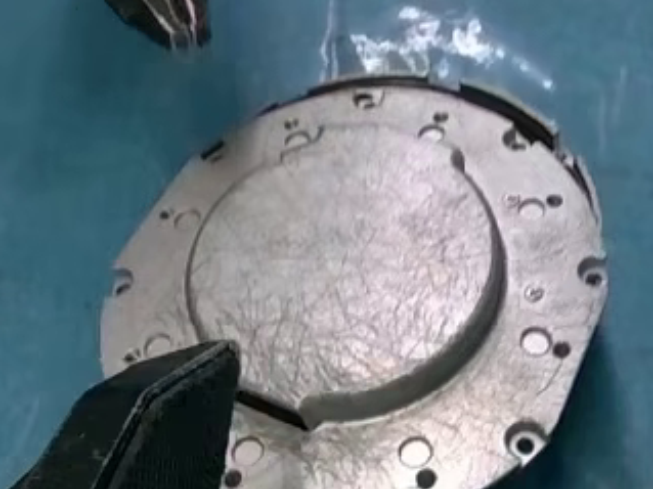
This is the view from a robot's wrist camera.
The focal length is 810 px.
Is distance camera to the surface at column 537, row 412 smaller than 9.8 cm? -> No.
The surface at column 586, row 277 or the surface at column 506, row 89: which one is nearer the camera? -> It looks like the surface at column 586, row 277 is nearer.
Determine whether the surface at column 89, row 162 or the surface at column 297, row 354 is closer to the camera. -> Going with the surface at column 297, row 354.
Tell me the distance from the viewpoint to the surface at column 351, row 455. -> It's 13.3 cm away.
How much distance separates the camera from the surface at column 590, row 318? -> Maybe 13.6 cm.
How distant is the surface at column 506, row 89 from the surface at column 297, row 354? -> 11.6 cm or so.
